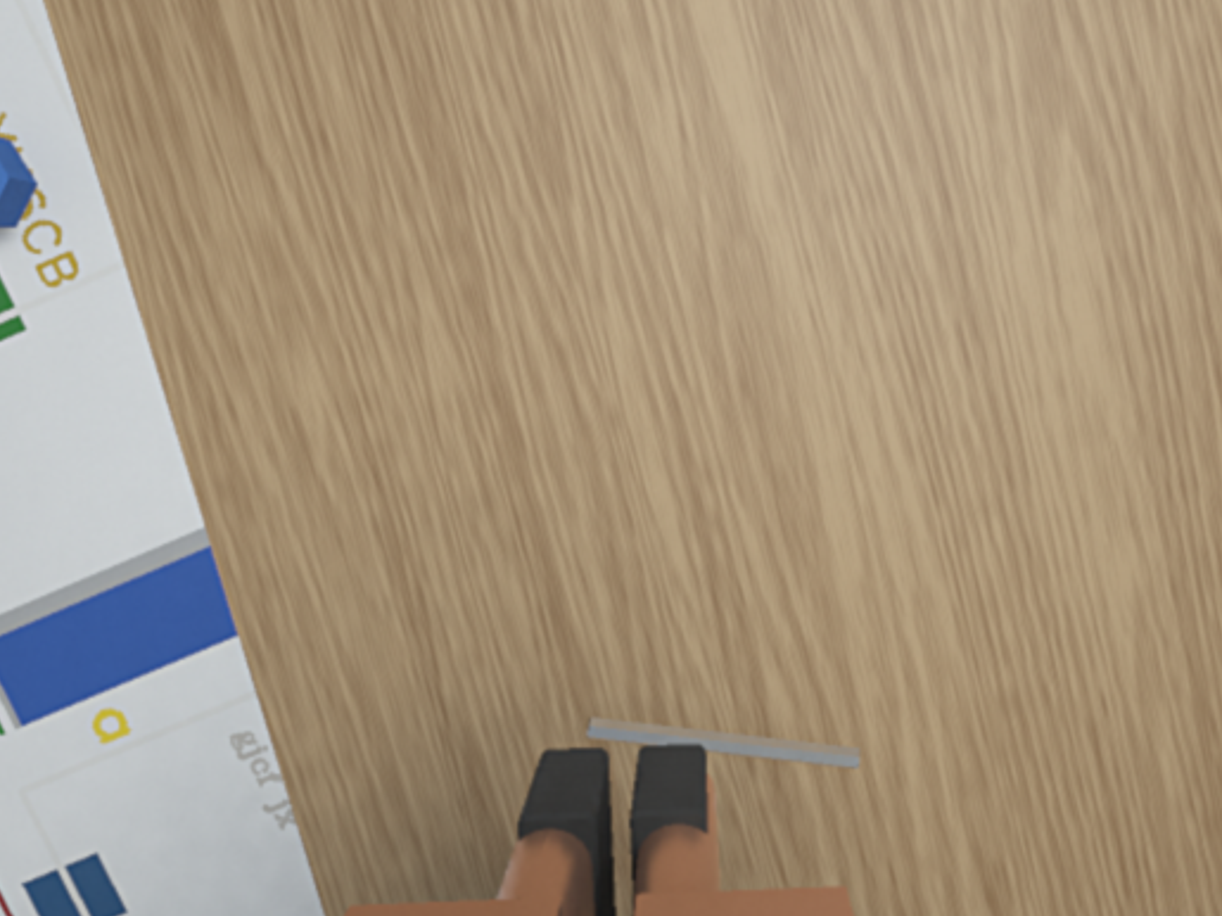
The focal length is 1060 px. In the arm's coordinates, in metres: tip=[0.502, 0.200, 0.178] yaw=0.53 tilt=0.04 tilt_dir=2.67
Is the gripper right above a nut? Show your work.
Nut: pixel (1, 186)
Spot straight below the gripper: (673, 597)
Gap right in the picture ≈ -0.141 m
Gap up in the picture ≈ 0.097 m
Picture right, in the arm's axes = (cos(yaw), sin(yaw)) = (cos(0.53), sin(0.53)) = (0.863, 0.506)
Picture up, in the arm's axes = (-sin(yaw), cos(yaw)) = (-0.506, 0.863)
Move = gap right × picture right + gap up × picture up = -0.141 × (0.863, 0.506) + 0.097 × (-0.506, 0.863) = (-0.171, 0.012) m
Goal = tip + move = (0.502, 0.200) + (-0.171, 0.012) = (0.331, 0.212) m
Distance to move = √((-0.171)² + 0.012²) = 0.171 m
Lined up (within 0.02 m)? 0.171 ≥ 0.02, so no
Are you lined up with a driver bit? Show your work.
Driver bit: pixel (724, 743)
Spot straight below the gripper: (673, 597)
Gap right in the picture ≈ 0.011 m
Gap up in the picture ≈ -0.034 m
Picture right, in the arm's axes = (cos(yaw), sin(yaw)) = (cos(0.53), sin(0.53)) = (0.863, 0.506)
Picture up, in the arm's axes = (-sin(yaw), cos(yaw)) = (-0.506, 0.863)
Move = gap right × picture right + gap up × picture up = 0.011 × (0.863, 0.506) + (-0.034) × (-0.506, 0.863) = (0.027, -0.024) m
Goal = tip + move = (0.502, 0.200) + (0.027, -0.024) = (0.529, 0.176) m
Distance to move = √(0.027² + (-0.024)²) = 0.036 m
Lined up (within 0.02 m)? 0.036 ≥ 0.02, so no
